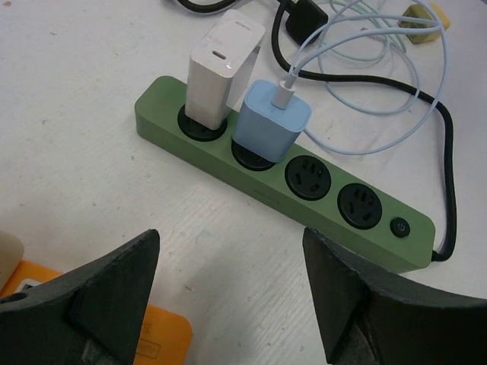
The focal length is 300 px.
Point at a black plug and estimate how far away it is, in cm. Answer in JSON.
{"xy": [307, 18], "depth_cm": 29.9}
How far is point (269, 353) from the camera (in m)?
0.196
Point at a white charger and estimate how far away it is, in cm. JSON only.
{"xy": [224, 57], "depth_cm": 17.2}
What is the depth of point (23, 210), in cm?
19.4
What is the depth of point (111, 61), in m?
0.255
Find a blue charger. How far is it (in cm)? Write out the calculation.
Pixel: (268, 129)
Edges: (242, 106), (296, 136)
Apparent span = sqrt((296 - 242)^2 + (136 - 106)^2) = 62 px
True span: about 3.9 cm
Distance = focal length * true span / apparent span = 300 * 3.9 / 62 = 18.9 cm
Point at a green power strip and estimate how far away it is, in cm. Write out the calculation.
Pixel: (406, 254)
Edges: (270, 206), (301, 148)
Apparent span = sqrt((301 - 270)^2 + (206 - 148)^2) = 66 px
True span: about 5.1 cm
Distance = focal length * true span / apparent span = 300 * 5.1 / 66 = 23.2 cm
